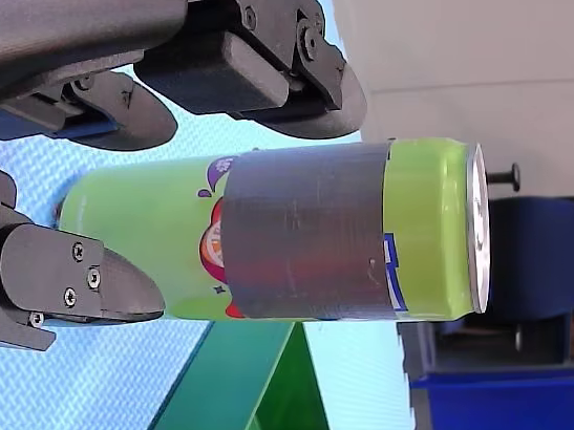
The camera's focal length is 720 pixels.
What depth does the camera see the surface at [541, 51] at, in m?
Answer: 2.22 m
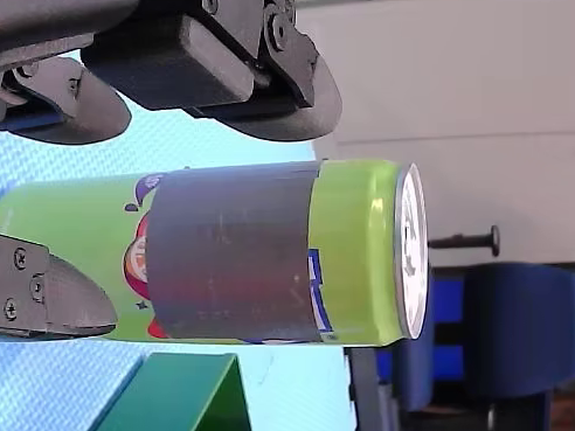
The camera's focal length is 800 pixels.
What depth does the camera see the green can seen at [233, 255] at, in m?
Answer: 0.22 m
